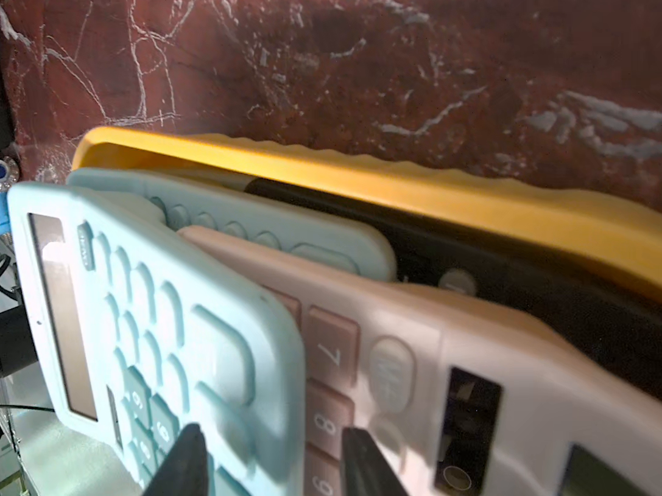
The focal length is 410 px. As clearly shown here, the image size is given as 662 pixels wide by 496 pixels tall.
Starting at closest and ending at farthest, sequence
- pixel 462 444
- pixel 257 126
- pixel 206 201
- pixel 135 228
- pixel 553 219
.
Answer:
pixel 553 219, pixel 462 444, pixel 135 228, pixel 206 201, pixel 257 126

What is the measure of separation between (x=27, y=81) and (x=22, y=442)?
0.740 metres

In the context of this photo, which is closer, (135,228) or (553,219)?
(553,219)

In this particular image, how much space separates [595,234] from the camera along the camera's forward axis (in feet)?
0.230

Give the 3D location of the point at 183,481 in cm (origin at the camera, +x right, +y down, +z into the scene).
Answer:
(-2.8, 4.0, 7.5)

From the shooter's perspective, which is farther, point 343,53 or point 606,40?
point 343,53

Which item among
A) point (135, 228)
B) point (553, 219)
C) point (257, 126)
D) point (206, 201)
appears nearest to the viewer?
point (553, 219)

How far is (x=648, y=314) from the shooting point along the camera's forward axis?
0.101 meters

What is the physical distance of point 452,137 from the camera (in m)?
0.143

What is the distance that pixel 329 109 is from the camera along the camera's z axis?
0.542ft

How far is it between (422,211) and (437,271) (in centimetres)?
4.5

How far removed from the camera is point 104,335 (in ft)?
0.484

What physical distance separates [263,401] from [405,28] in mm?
119

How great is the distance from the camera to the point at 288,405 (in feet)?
0.302

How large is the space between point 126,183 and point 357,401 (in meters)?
0.117

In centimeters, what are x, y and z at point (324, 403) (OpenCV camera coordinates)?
(-0.3, 3.8, 11.4)

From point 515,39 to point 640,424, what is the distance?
0.097 metres

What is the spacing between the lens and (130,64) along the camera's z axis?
0.232 meters

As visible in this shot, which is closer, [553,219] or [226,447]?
[553,219]

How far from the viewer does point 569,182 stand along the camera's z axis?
0.426ft

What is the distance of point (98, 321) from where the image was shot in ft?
0.488

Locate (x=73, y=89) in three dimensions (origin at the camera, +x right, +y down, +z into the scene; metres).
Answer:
(-0.198, -0.113, 0.281)

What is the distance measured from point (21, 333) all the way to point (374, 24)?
453mm
